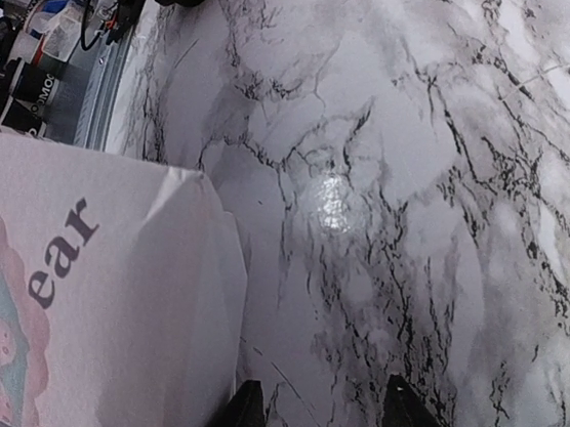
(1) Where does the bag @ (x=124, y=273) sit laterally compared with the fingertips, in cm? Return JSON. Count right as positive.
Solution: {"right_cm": -3.8}
